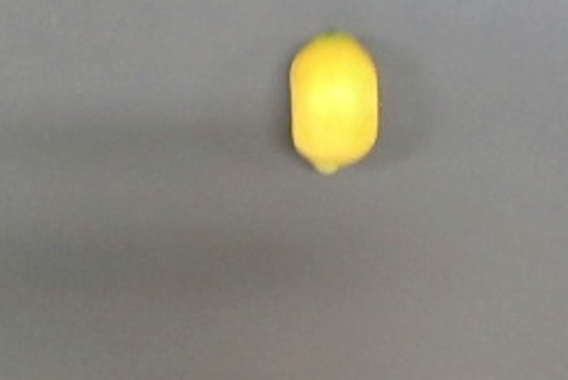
1. how wide the lemon is?
56 mm
2. Longest side of the lemon — how long?
87 mm
3. Compute the depth of the lemon in camera coordinates.
543 mm
